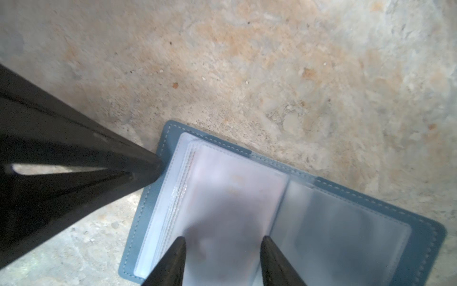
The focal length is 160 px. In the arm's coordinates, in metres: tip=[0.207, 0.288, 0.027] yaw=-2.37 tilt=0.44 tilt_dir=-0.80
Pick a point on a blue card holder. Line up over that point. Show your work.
Blue card holder: pixel (348, 242)
Going straight down, the gripper lands at: (218, 236)
Error right in the image ~ 0.088 m
Error up in the image ~ -0.006 m
Image right, in the arm's axes = (cos(yaw), sin(yaw)) = (cos(-2.37), sin(-2.37)) = (-0.717, -0.697)
Image up, in the arm's axes = (-sin(yaw), cos(yaw)) = (0.697, -0.717)
Move = error right * image right + error up * image up = 0.088 * (-0.717, -0.697) + (-0.006) * (0.697, -0.717) = (-0.067, -0.057) m
Goal = tip + move = (0.207, 0.288) + (-0.067, -0.057) = (0.140, 0.231) m
Length of the move = sqrt((-0.067)**2 + (-0.057)**2) = 0.088 m
Already lined up (within 0.02 m)? 0.088 >= 0.02, so no
